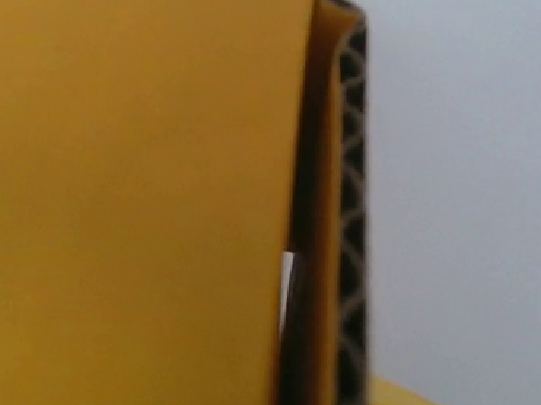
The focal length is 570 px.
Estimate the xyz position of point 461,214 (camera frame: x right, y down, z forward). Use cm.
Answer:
(9.8, 0.6, 29.7)

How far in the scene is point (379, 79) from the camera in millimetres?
319

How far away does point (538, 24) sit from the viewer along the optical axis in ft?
1.167

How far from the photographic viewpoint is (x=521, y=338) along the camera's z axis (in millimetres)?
279

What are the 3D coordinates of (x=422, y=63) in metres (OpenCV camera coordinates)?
(0.087, -0.081, 0.328)

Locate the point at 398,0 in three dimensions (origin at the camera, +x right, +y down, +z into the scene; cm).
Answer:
(7.8, -12.3, 34.3)

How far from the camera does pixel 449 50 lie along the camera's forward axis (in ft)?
1.101

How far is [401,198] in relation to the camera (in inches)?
11.60

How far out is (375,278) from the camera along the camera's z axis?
0.908ft

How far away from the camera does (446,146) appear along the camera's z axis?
311 millimetres

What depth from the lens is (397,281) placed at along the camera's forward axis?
278mm

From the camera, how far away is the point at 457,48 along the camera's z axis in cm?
33.7
